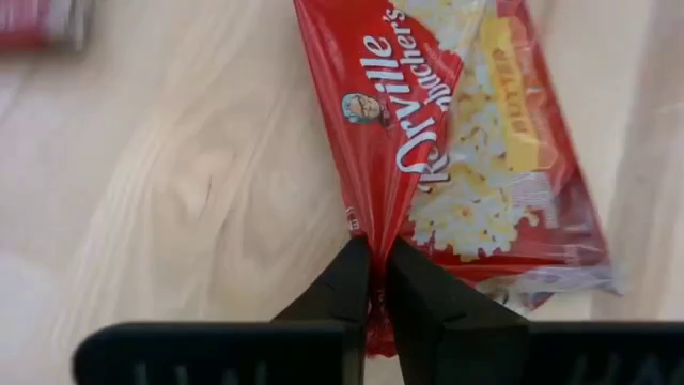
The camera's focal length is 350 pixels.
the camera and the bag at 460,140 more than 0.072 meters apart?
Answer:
yes
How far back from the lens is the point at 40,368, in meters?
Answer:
0.116
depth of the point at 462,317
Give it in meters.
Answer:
0.059
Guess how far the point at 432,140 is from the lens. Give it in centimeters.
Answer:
11.1
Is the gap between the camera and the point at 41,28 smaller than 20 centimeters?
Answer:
yes
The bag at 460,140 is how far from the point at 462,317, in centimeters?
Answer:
8.4
